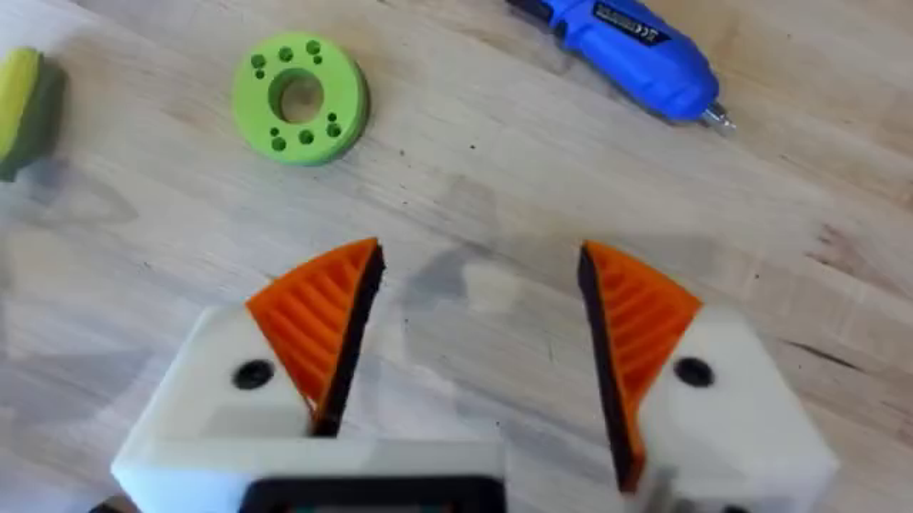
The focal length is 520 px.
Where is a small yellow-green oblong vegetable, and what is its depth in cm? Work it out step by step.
Location: (22, 94)
Endpoints: (33, 49), (33, 161)
Size in pixels = 161 - 49 = 112 px
True size ≈ 7.6 cm
Distance from the camera = focal length × true size / size in pixels = 520 × 7.6 / 112 = 35.3 cm
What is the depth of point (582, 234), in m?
0.364
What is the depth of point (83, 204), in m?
0.373
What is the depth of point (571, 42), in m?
0.339
